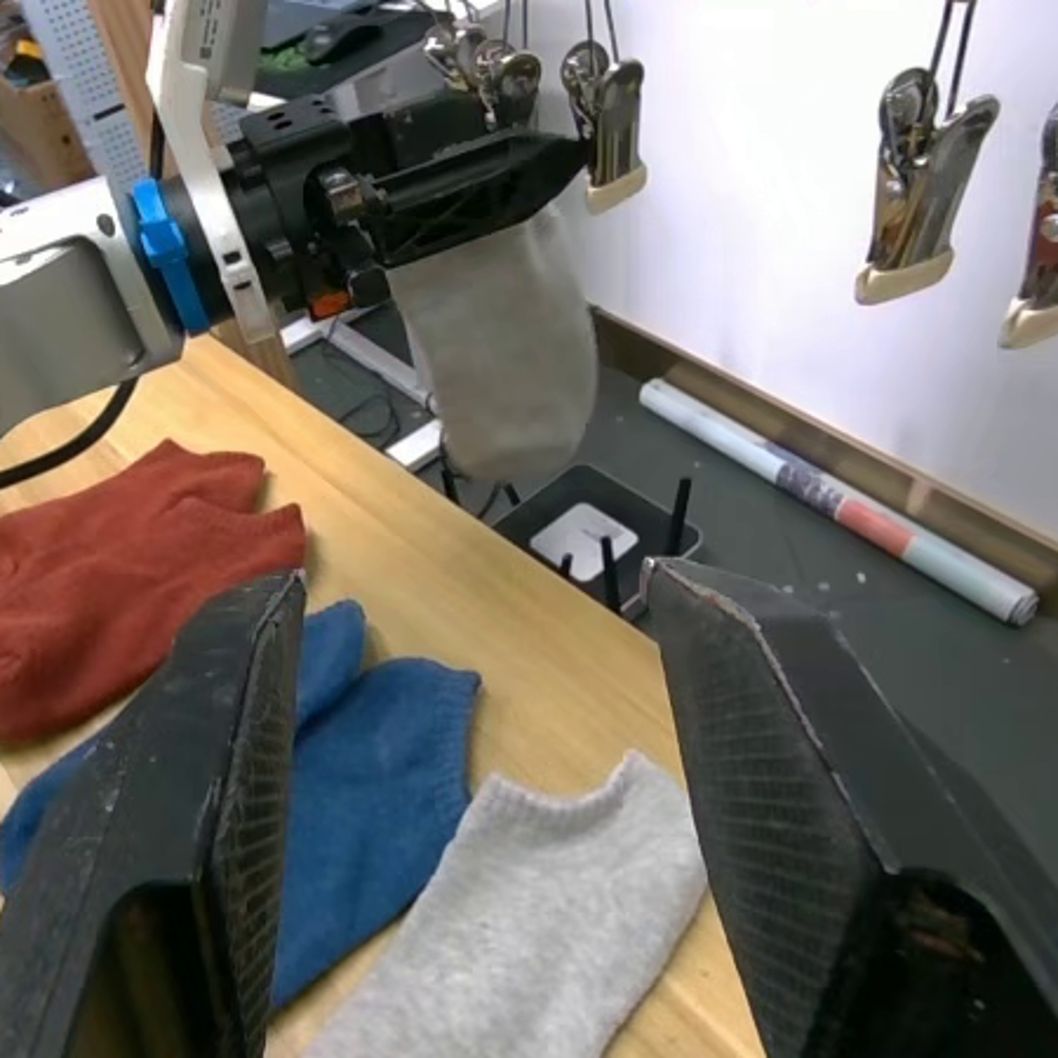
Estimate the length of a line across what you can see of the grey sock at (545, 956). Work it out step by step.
True size ≈ 7.5 cm
Edge pixels: (433, 882), (629, 1012)
Size in the image = sqrt((629 - 433)^2 + (1012 - 882)^2) = 235 px
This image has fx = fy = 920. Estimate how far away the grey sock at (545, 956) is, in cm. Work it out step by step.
Depth = focal length * true size / size in the image = 920 * 7.5 / 235 = 29.4 cm
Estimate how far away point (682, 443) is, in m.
1.340
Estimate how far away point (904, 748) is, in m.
0.064
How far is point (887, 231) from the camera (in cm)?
23.6
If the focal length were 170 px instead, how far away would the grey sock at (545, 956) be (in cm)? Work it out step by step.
Depth = focal length * true size / size in the image = 170 * 7.5 / 235 = 5.4 cm
